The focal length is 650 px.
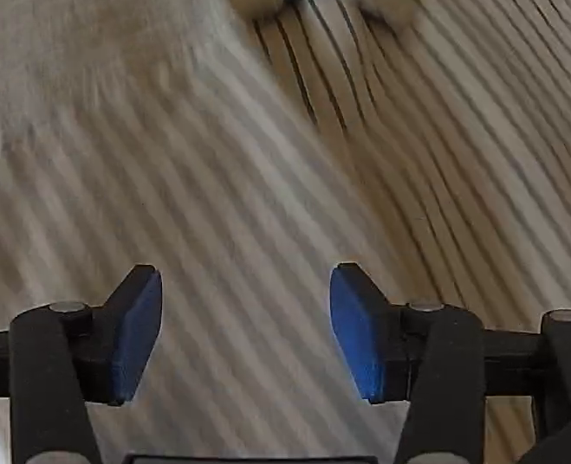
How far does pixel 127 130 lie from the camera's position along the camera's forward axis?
0.249 meters

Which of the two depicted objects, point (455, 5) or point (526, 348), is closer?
point (526, 348)

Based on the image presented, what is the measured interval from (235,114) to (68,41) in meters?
0.081

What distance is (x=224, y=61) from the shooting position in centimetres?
26.3

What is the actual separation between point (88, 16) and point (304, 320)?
0.527ft

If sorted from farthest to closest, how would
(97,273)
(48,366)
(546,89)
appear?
(546,89) > (97,273) > (48,366)

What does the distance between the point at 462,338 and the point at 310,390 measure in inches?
5.77

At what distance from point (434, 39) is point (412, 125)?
5.2 cm

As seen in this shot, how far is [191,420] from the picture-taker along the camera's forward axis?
22.9 cm

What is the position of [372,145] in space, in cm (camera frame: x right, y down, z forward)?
(3.7, -3.6, 26.8)

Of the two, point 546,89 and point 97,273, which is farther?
point 546,89

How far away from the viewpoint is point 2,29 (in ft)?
0.870

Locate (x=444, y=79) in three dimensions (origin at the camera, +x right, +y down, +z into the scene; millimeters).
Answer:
(75, -70, 289)

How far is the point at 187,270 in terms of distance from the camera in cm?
24.6

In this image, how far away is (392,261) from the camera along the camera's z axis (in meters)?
0.252

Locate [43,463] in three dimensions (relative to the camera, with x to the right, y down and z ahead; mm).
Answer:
(-27, 27, 67)

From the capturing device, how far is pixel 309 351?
24.2 cm

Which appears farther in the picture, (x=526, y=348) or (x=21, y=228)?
(x=21, y=228)

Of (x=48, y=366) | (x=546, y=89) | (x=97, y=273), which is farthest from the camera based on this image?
(x=546, y=89)

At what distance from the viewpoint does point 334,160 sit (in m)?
0.259

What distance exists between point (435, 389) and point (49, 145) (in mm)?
211

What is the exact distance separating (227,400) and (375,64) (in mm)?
159

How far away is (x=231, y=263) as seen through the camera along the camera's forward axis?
249 mm
